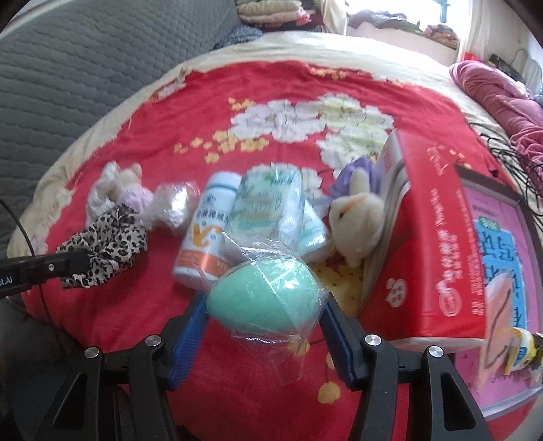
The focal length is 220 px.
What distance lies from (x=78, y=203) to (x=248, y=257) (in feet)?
1.153

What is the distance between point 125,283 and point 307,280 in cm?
19.1

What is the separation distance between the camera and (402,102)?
405 mm

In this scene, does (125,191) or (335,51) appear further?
(335,51)

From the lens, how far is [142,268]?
20.0 centimetres

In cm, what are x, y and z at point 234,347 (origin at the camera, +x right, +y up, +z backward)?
(-2.8, -9.7, -15.0)

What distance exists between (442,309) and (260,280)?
98mm

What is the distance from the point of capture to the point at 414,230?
0.383 feet

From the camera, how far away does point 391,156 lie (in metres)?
0.166

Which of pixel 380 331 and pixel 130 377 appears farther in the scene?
pixel 380 331

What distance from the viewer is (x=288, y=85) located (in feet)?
1.468

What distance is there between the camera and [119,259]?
5.95 inches

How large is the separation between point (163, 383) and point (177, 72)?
2.952ft

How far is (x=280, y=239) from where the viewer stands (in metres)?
0.155

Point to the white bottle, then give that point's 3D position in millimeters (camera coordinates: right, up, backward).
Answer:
(206, 236), at (-52, -13, -176)

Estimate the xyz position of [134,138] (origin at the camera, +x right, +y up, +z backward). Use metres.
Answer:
(-0.270, 0.170, -0.368)

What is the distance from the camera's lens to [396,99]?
41.0cm

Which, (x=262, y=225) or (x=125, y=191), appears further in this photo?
(x=125, y=191)
